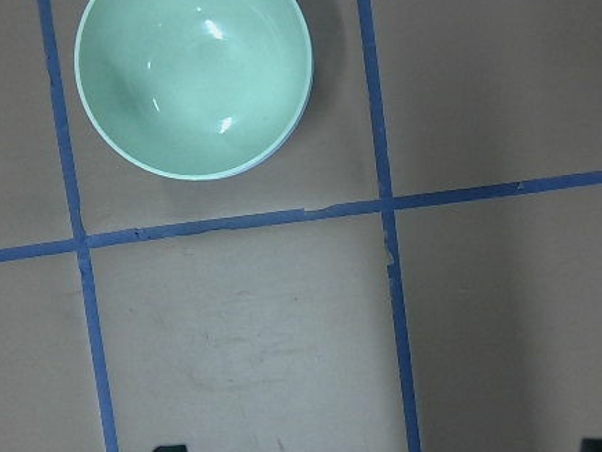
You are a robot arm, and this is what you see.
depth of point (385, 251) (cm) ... 49.3
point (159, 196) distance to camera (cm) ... 50.4
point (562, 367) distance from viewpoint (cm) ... 48.7
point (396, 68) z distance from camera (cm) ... 48.0
